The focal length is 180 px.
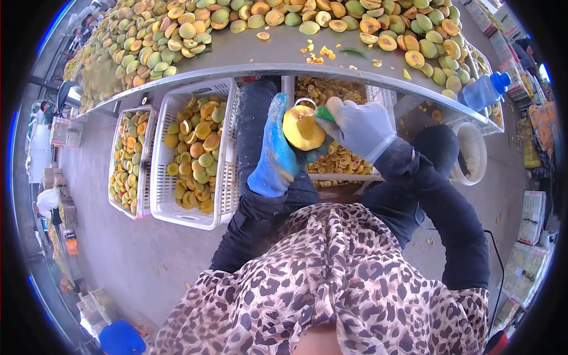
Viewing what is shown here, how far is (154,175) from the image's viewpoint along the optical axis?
57.9 centimetres

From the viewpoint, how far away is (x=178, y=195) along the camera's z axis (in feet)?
2.309

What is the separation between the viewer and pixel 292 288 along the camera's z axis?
158 millimetres

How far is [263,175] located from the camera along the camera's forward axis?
0.868ft

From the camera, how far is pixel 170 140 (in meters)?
0.627

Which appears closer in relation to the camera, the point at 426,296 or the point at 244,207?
the point at 426,296

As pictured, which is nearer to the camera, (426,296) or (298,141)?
(426,296)

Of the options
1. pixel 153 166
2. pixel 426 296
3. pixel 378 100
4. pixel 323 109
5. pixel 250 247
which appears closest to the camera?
pixel 426 296

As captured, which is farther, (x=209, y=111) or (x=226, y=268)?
(x=209, y=111)

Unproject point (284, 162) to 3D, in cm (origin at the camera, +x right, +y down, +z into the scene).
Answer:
(-0.5, -1.8, 26.9)

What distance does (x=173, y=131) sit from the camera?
0.620m

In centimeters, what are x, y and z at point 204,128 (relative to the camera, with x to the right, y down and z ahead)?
(-29.8, -16.4, 58.4)

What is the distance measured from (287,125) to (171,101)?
649 millimetres

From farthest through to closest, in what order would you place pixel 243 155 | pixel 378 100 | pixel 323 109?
pixel 378 100, pixel 243 155, pixel 323 109

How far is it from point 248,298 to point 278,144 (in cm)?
20.3

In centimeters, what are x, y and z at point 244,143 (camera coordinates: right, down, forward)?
(-9.7, -7.1, 39.1)

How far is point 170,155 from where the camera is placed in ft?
2.125

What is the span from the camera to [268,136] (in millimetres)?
254

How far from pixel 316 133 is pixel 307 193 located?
0.171m

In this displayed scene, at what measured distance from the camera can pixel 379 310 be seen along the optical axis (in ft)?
0.396

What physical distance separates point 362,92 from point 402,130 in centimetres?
26.6

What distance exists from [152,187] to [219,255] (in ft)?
1.689

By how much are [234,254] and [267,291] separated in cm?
13.8
